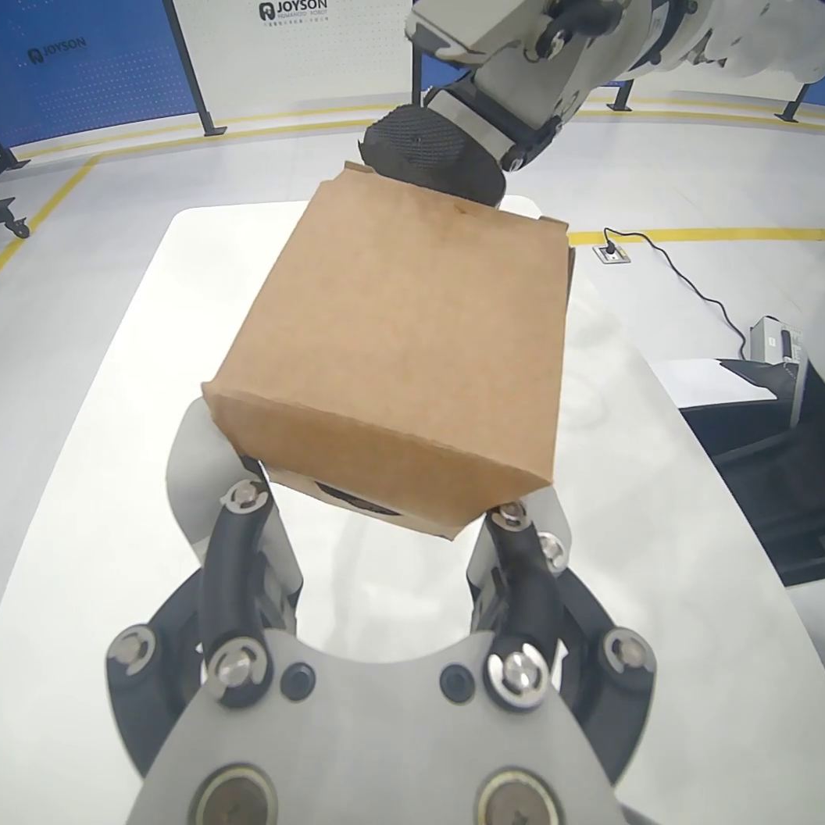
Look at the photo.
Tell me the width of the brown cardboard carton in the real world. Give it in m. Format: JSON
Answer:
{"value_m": 0.077}
